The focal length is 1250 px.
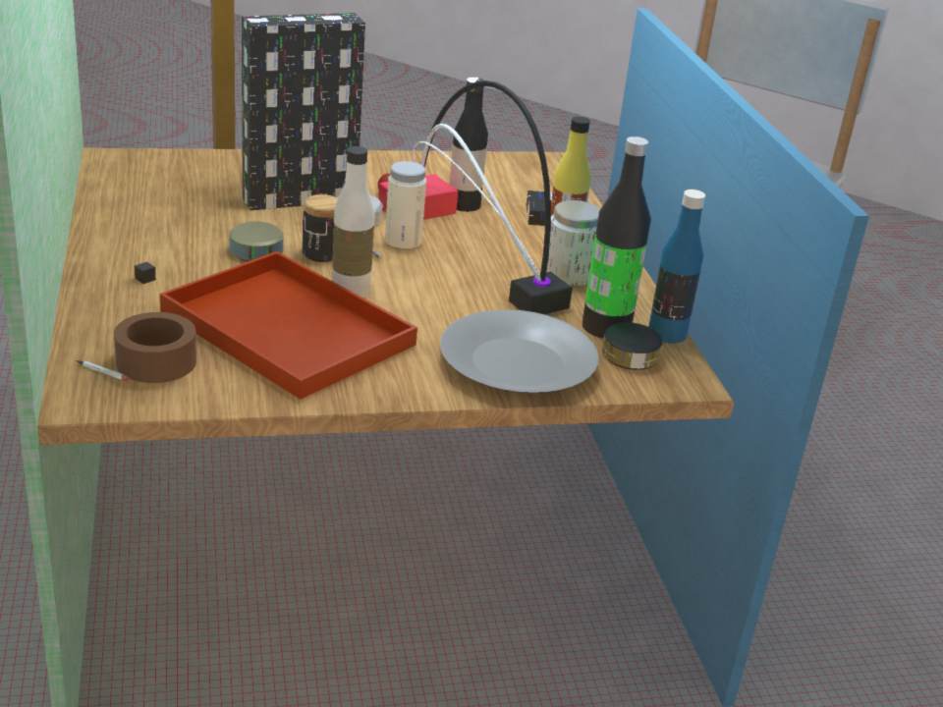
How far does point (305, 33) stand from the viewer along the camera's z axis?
6.643 ft

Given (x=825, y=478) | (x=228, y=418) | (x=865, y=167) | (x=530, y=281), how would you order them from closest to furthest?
(x=228, y=418) → (x=530, y=281) → (x=825, y=478) → (x=865, y=167)

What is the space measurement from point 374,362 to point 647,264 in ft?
2.62

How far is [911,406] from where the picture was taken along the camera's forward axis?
9.719 feet

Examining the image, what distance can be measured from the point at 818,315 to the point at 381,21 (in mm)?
3375

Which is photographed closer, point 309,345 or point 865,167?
point 309,345

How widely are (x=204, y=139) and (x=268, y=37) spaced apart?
6.688 ft

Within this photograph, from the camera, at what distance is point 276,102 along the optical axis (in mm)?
2065

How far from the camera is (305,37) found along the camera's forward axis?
2.03 metres

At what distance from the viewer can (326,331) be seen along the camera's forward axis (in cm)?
181.7

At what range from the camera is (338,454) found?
2.59 meters

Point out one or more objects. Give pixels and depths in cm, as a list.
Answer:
- can [255,240]: 197.6 cm

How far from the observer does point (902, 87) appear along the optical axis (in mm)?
3842

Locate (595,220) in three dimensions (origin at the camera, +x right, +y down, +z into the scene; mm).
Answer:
(194, -208, 1958)

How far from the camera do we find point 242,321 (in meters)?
1.82

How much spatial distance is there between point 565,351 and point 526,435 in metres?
0.91

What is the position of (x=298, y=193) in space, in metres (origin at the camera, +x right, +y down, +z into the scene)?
(-0.299, -0.276, 2.166)

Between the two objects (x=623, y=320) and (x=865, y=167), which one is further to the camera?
(x=865, y=167)
